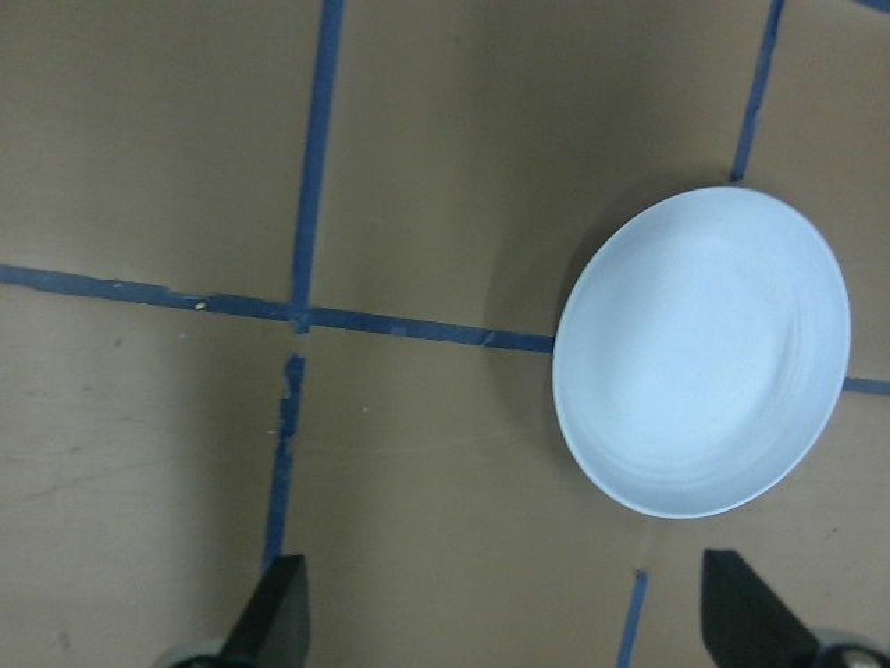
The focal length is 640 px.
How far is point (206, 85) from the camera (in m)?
0.32
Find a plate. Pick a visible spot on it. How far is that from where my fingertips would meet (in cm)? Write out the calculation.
Where the fingertips would meet: pixel (498, 567), depth ~ 16.0 cm
Plate: pixel (702, 348), depth ~ 40.9 cm
Ahead = object depth - fingertip depth = 40.9 - 16.0 = 24.9 cm
Right of the fingertips ~ 14.8 cm
Down from the fingertips ~ -4.8 cm
Distance = sqrt(ahead**2 + right**2 + down**2) = sqrt(24.9**2 + 14.8**2 + (-4.8)**2) = 29.4 cm
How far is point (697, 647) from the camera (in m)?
0.47
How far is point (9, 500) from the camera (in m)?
0.34
